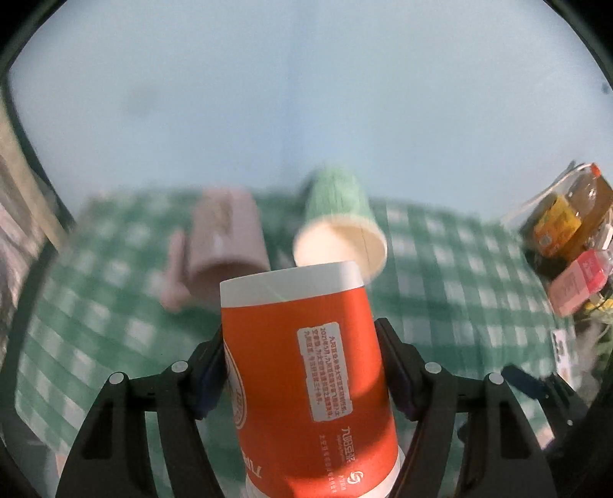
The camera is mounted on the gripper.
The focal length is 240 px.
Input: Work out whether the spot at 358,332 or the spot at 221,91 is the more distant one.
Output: The spot at 221,91
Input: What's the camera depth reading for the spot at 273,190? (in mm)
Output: Around 326 mm
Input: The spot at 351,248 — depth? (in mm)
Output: Around 255 mm
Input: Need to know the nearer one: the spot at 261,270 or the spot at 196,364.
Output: The spot at 196,364
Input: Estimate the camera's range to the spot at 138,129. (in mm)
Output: Around 220 mm
